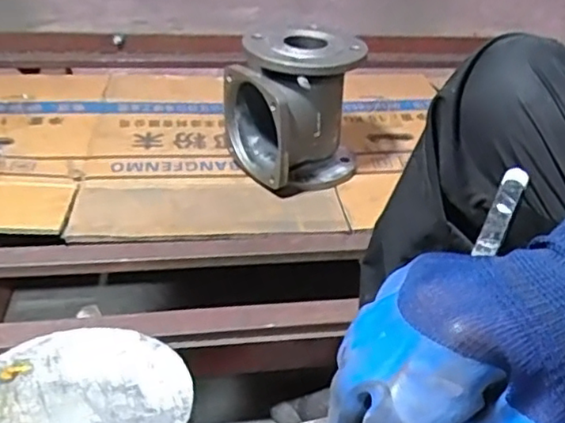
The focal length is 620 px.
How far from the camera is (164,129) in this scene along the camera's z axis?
1.11 m

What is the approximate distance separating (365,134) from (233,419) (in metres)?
0.59

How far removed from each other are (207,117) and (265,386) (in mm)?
570

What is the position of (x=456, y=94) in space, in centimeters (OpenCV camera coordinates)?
(12.9, -8.6, 45.7)

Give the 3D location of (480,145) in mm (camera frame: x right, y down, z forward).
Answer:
(145, -49, 448)

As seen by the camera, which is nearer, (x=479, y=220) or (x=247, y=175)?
(x=479, y=220)

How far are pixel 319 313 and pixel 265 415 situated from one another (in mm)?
144

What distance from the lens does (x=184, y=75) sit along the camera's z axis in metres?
1.41

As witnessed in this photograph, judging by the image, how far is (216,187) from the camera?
96.9 centimetres

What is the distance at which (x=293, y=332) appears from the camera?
2.350 feet

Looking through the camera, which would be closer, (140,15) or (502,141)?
(502,141)

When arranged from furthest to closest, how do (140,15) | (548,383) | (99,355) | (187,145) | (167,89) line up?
(140,15)
(167,89)
(187,145)
(99,355)
(548,383)

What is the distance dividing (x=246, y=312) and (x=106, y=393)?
0.928ft

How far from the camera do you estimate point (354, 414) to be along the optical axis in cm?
22.6

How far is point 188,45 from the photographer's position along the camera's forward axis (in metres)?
1.49

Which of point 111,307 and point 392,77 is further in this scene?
point 392,77

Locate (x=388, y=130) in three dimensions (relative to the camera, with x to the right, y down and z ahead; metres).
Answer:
(0.196, -0.147, 1.144)

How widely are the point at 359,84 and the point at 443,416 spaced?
115.3cm

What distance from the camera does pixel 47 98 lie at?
1.18 m

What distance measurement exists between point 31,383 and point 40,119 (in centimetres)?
73.8

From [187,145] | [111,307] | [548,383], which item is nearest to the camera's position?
[548,383]

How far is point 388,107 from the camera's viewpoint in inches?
47.72

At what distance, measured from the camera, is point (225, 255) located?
0.84 metres
